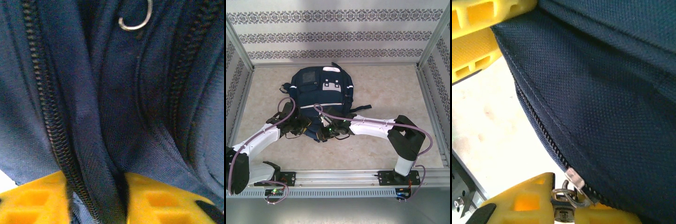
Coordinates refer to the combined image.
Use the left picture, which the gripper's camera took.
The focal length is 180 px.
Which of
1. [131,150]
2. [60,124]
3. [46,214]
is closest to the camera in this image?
[46,214]

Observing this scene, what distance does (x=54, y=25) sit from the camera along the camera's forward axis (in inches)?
2.64

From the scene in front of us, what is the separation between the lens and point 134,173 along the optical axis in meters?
0.087

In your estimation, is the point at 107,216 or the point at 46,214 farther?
the point at 107,216

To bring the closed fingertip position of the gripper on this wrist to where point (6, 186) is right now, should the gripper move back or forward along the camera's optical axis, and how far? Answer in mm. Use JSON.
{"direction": "forward", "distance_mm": 39}

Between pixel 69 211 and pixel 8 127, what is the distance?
4.8 cm

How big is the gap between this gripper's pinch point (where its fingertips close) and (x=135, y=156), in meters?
0.023

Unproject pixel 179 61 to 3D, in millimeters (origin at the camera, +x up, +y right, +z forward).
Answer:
(20, 27, 76)

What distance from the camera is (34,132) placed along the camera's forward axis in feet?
0.267

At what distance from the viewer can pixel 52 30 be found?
0.222 ft

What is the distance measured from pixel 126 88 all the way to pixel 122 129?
0.067 feet

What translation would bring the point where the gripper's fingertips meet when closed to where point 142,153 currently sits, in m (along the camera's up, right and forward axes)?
(0.013, 0.023, 0.004)

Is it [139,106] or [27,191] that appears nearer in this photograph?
[27,191]

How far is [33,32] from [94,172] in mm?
60

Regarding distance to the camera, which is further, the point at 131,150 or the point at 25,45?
the point at 131,150

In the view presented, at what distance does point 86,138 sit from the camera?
75 mm

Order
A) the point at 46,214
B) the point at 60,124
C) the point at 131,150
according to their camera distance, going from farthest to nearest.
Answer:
the point at 131,150
the point at 60,124
the point at 46,214

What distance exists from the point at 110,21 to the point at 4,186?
13.7 cm

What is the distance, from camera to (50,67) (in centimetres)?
7.0

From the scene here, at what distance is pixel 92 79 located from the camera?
7.5 cm

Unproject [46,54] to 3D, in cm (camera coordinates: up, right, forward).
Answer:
(2.2, -2.5, 6.9)

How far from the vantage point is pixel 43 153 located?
0.086 metres

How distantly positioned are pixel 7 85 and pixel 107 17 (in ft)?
0.164

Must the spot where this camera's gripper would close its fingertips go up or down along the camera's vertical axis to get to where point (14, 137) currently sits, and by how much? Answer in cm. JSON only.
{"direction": "up", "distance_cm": 2.3}

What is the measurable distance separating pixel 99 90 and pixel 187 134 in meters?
0.043

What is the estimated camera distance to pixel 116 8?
7.0 cm

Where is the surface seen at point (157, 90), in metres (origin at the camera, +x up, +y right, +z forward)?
(0.010, 0.020, 0.085)
